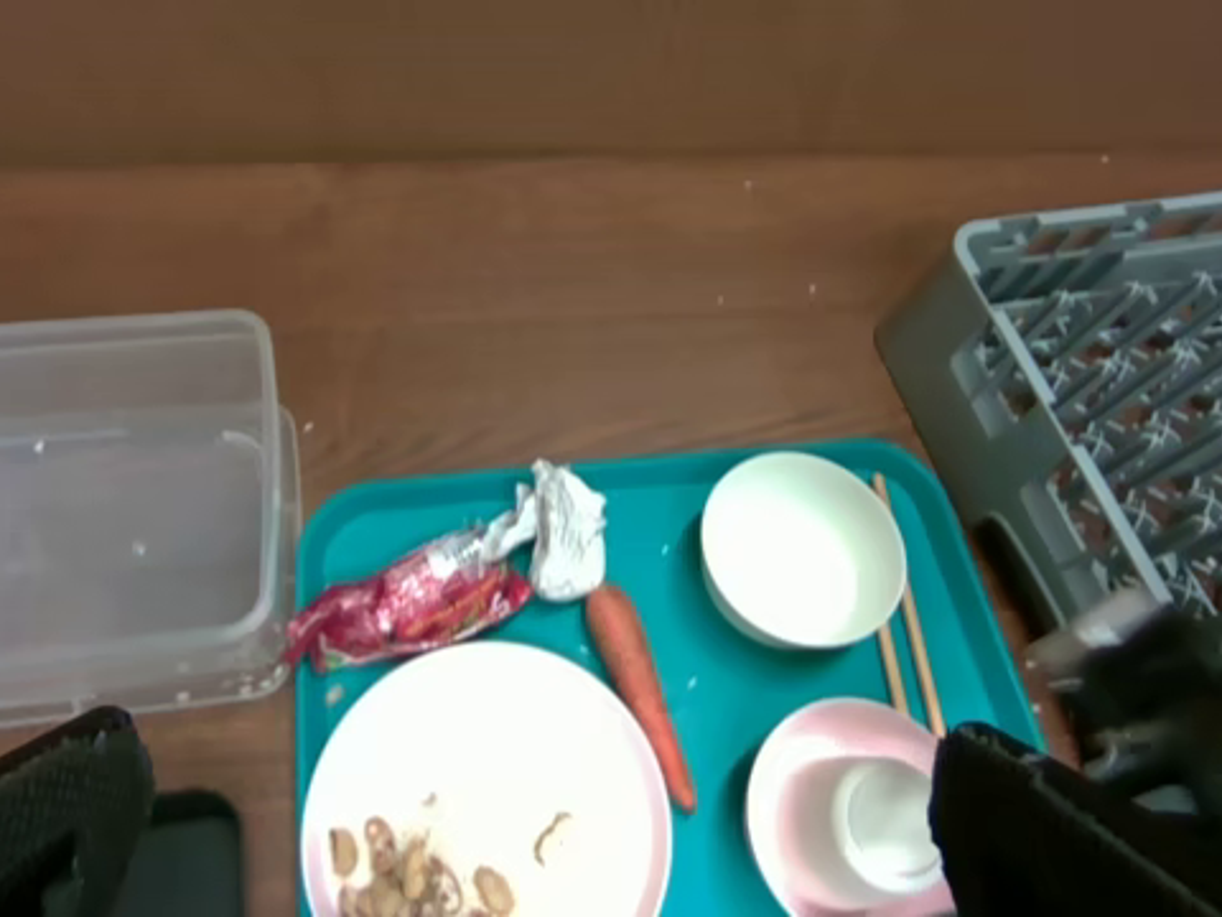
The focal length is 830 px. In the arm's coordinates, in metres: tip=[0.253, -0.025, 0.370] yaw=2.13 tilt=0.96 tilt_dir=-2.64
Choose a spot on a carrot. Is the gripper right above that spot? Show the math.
Carrot: pixel (609, 612)
Where the gripper would land: (470, 876)
Offset right in the image: about 0.071 m
Offset up in the image: about 0.135 m
Image right, in the arm's axes = (cos(yaw), sin(yaw)) = (cos(2.13), sin(2.13)) = (-0.531, 0.848)
Image up, in the arm's axes = (-sin(yaw), cos(yaw)) = (-0.848, -0.531)
Move = offset right * image right + offset up * image up = 0.071 * (-0.531, 0.848) + 0.135 * (-0.848, -0.531) = (-0.152, -0.011) m
Target = tip + move = (0.253, -0.025) + (-0.152, -0.011) = (0.101, -0.036) m
Distance to move = sqrt((-0.152)^2 + (-0.011)^2) = 0.152 m
Lined up (within 0.02 m)? 0.152 >= 0.02, so no
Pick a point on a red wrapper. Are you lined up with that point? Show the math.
Red wrapper: pixel (441, 597)
Where the gripper would land: (470, 876)
Offset right in the image: about -0.024 m
Offset up in the image: about 0.142 m
Image right, in the arm's axes = (cos(yaw), sin(yaw)) = (cos(2.13), sin(2.13)) = (-0.531, 0.848)
Image up, in the arm's axes = (-sin(yaw), cos(yaw)) = (-0.848, -0.531)
Move = offset right * image right + offset up * image up = -0.024 * (-0.531, 0.848) + 0.142 * (-0.848, -0.531) = (-0.108, -0.096) m
Target = tip + move = (0.253, -0.025) + (-0.108, -0.096) = (0.145, -0.121) m
Distance to move = sqrt((-0.108)^2 + (-0.096)^2) = 0.144 m
Lined up (within 0.02 m)? 0.144 >= 0.02, so no
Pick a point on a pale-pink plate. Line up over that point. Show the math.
Pale-pink plate: pixel (849, 727)
Where the gripper would land: (470, 876)
Offset right in the image: about 0.197 m
Offset up in the image: about 0.073 m
Image right, in the arm's axes = (cos(yaw), sin(yaw)) = (cos(2.13), sin(2.13)) = (-0.531, 0.848)
Image up, in the arm's axes = (-sin(yaw), cos(yaw)) = (-0.848, -0.531)
Move = offset right * image right + offset up * image up = 0.197 * (-0.531, 0.848) + 0.073 * (-0.848, -0.531) = (-0.167, 0.128) m
Target = tip + move = (0.253, -0.025) + (-0.167, 0.128) = (0.086, 0.103) m
Distance to move = sqrt((-0.167)^2 + 0.128^2) = 0.210 m
Already lined up (within 0.02 m)? 0.210 >= 0.02, so no
